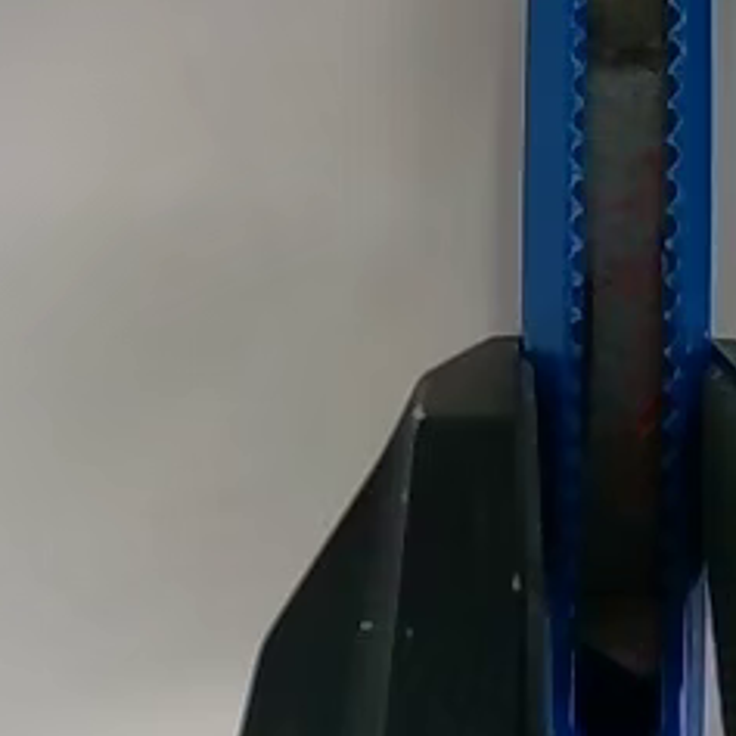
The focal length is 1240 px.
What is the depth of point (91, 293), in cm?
10.3
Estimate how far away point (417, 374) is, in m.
0.096
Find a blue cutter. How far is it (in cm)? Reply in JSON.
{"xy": [616, 141], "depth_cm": 9.6}
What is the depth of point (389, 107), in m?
0.100
